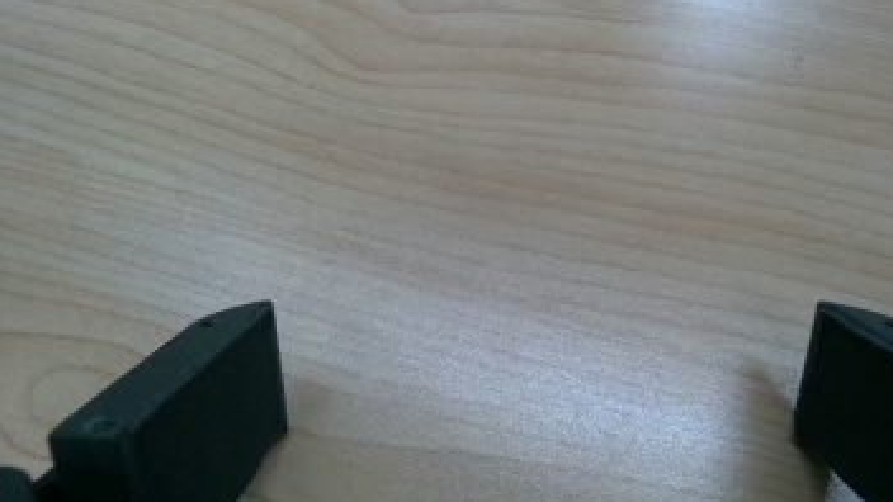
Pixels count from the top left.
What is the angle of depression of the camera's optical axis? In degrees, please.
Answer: 58°
